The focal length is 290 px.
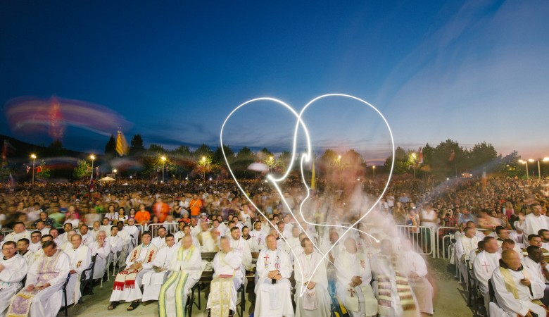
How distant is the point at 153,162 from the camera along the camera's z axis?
74.0 meters

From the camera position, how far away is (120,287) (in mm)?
6438

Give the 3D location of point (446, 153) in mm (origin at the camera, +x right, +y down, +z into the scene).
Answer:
(37953, -1164, 65000)

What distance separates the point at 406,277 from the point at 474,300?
166 cm

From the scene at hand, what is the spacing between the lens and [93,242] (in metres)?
7.91

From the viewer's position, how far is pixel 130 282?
644cm

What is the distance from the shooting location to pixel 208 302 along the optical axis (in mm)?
5641

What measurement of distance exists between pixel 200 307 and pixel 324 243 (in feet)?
10.7

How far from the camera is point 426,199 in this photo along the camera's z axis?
727 inches

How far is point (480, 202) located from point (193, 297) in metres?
14.4

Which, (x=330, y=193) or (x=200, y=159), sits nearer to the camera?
(x=330, y=193)

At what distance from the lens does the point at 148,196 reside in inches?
677

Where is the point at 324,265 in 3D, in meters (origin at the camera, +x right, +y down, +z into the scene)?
(1.06, 2.26, 6.23)

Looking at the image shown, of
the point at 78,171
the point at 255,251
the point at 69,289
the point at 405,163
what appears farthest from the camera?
the point at 78,171

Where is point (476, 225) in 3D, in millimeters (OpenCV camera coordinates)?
(6340, 2106, 9234)

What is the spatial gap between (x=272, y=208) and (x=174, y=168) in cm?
6786

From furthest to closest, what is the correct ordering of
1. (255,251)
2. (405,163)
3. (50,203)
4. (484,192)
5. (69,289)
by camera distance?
1. (405,163)
2. (484,192)
3. (50,203)
4. (255,251)
5. (69,289)

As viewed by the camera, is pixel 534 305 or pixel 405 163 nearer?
pixel 534 305

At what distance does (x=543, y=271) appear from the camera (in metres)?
5.52

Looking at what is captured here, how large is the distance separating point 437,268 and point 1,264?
1056 centimetres

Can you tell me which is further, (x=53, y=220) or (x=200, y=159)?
(x=200, y=159)

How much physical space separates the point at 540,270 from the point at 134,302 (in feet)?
26.6

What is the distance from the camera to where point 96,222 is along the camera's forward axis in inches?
343
